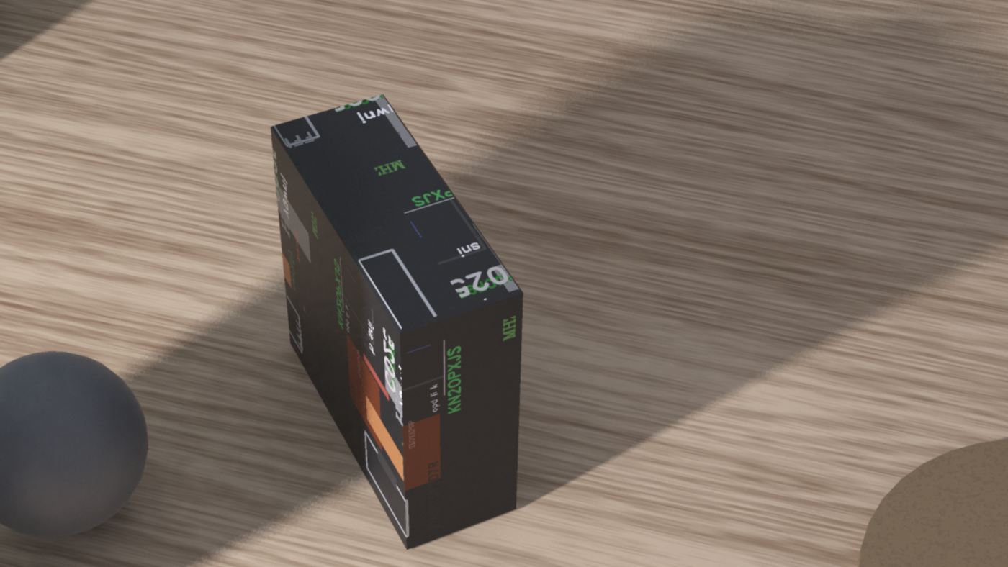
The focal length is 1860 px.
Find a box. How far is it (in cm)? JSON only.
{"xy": [400, 318], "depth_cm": 38.5}
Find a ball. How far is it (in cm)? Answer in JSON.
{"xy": [66, 444], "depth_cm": 40.8}
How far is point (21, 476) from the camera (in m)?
0.407
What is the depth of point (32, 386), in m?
0.412
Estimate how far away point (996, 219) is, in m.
0.521
